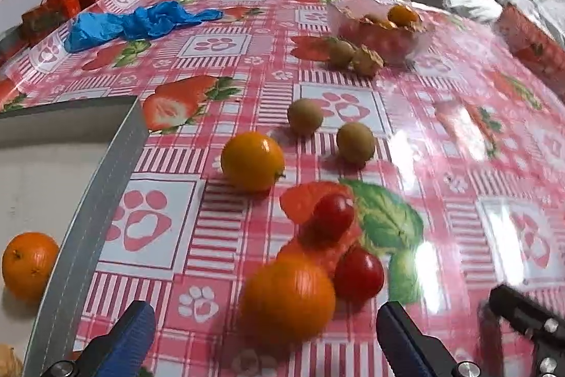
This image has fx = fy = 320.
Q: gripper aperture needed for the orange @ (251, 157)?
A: 35 mm
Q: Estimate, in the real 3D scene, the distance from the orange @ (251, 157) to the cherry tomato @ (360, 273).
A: 82 mm
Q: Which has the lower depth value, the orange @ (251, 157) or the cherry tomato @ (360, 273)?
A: the cherry tomato
